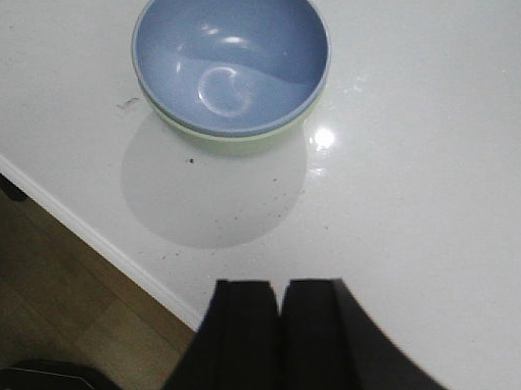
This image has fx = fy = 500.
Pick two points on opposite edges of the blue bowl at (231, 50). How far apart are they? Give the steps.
Real size ~ 13.2 cm
Edges: (133, 53), (329, 53)
Size in the image = 329 - 133 = 196 px
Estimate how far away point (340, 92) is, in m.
0.419
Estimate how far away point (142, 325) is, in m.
1.018
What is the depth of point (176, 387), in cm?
8.1
